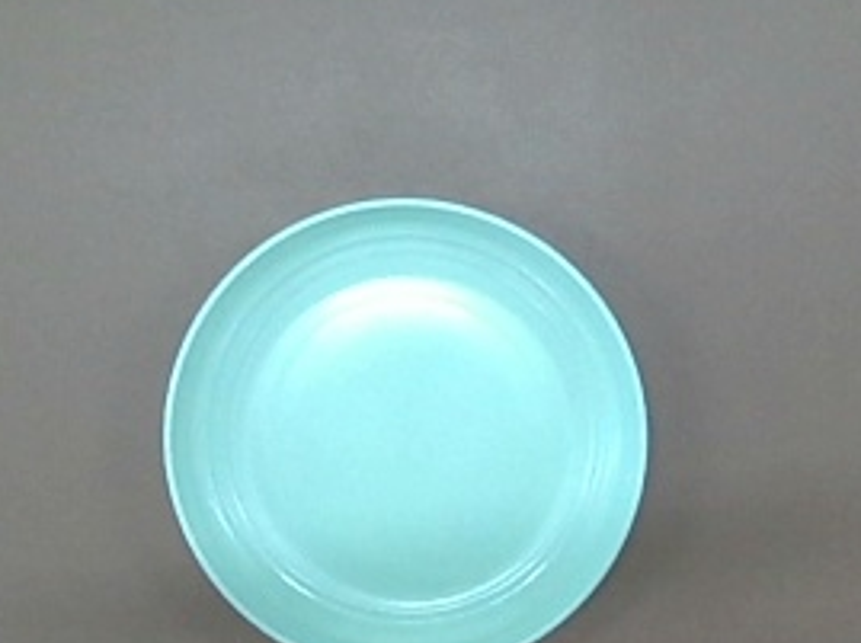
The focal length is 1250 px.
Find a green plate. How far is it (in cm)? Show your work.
Position in the image: (408, 398)
Edge pixels: (164, 438), (644, 438)
Span in the image = 644 − 164 = 480 px
Real span ≈ 19.5 cm
Distance = focal length × real span / span in the image = 1250 × 19.5 / 480 = 50.8 cm
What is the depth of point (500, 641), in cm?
51.9
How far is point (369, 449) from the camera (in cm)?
52.4
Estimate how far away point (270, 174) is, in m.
0.514
